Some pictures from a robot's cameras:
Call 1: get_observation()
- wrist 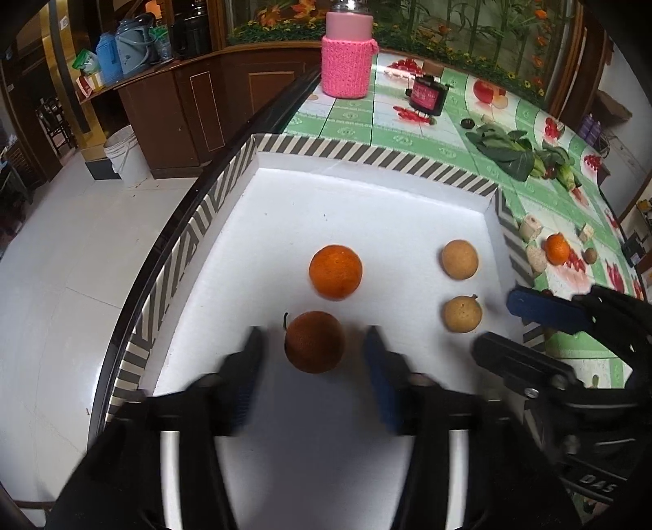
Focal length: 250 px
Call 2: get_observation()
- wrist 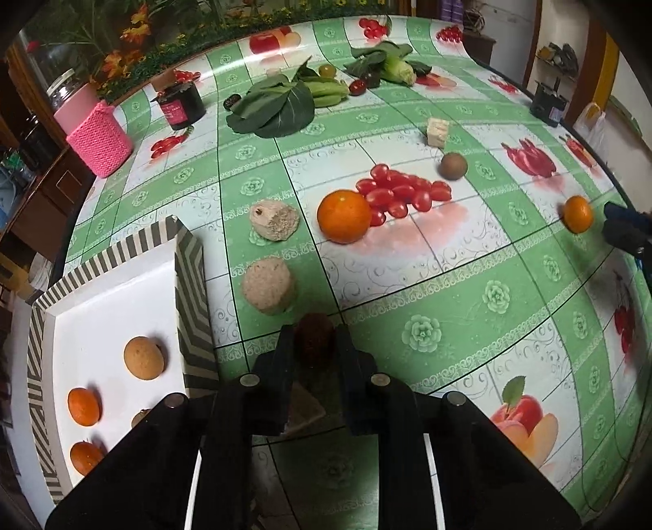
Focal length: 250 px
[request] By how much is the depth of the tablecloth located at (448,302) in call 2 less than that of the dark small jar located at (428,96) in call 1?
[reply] 161 mm
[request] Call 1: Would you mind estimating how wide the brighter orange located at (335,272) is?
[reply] ~31 mm
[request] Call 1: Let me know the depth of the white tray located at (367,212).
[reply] ~189 mm
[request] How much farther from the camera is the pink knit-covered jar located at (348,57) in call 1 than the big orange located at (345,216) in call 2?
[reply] 123 mm
